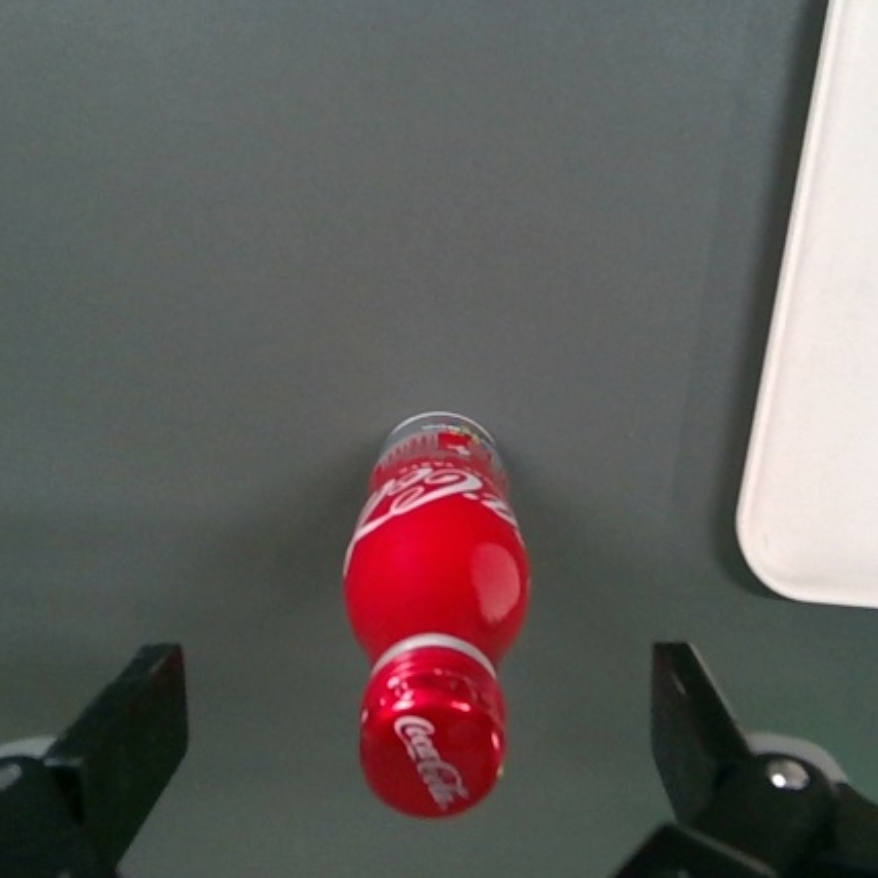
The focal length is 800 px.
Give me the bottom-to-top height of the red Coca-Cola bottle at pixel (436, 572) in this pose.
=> The red Coca-Cola bottle at pixel (436, 572) stands 16.8 cm high.
